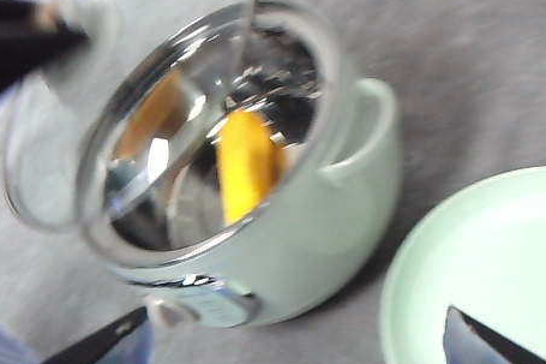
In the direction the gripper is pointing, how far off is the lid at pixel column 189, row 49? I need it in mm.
354
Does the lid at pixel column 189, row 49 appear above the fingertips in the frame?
Yes.
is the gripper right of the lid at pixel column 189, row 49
Yes.
